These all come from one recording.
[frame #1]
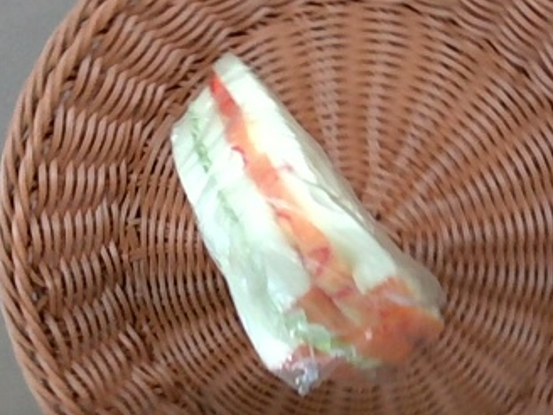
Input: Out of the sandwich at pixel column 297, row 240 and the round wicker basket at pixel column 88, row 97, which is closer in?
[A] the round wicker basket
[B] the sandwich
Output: B
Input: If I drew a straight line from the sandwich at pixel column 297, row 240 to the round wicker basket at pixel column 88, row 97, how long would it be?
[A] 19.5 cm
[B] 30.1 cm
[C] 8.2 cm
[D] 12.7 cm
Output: D
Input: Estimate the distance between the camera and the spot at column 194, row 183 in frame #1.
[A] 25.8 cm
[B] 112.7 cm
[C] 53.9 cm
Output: A
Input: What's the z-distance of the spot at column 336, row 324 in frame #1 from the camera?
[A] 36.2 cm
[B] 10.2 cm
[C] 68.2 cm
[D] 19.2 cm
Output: D
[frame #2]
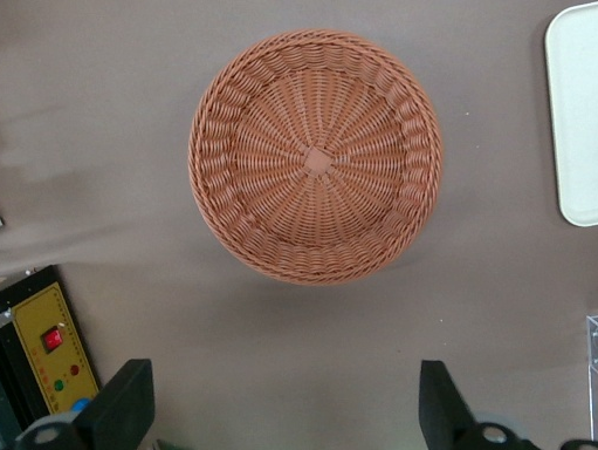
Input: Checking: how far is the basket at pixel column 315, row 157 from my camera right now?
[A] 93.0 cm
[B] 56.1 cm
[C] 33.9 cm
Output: B
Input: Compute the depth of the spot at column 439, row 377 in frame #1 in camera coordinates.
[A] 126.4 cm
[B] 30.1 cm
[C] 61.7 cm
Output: B
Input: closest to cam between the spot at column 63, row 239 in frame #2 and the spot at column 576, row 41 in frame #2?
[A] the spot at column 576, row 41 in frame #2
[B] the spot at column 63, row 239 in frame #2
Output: A
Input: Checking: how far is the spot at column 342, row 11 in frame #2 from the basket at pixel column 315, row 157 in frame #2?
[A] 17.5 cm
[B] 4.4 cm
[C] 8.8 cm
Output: A
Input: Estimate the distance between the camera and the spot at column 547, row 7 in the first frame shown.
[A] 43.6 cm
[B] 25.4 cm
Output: B
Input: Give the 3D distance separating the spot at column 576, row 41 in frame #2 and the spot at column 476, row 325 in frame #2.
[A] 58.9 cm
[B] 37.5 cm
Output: B
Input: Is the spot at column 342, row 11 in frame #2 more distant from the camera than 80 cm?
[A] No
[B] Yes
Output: A
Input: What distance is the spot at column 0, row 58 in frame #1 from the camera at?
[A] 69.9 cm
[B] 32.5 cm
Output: B
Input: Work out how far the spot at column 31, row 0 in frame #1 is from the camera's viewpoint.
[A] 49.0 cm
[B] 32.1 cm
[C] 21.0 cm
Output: B
